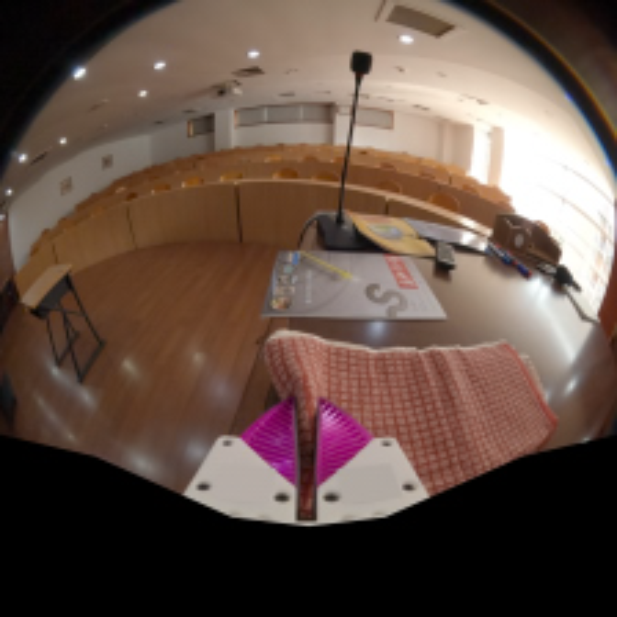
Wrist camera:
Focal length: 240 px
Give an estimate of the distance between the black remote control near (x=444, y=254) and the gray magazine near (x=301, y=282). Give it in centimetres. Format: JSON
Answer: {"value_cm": 34.7}
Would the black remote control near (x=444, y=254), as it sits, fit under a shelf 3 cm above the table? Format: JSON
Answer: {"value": true}
